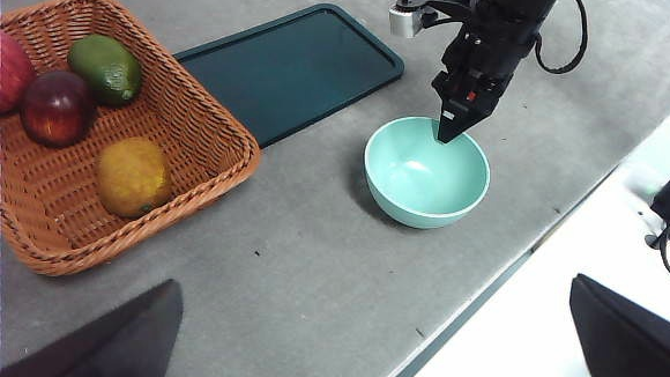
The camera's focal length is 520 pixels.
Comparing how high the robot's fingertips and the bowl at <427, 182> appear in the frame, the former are lower.
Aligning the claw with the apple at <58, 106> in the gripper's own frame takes 27.4 cm left and 4.1 cm down.
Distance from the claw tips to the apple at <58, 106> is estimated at 43.4 cm.
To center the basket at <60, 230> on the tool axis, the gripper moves 26.1 cm left and 13.1 cm down.
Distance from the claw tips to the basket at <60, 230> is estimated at 40.5 cm.
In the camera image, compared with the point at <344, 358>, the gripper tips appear higher.
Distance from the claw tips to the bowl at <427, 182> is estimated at 42.1 cm.
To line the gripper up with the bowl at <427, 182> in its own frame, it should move 5.0 cm right and 13.6 cm down.
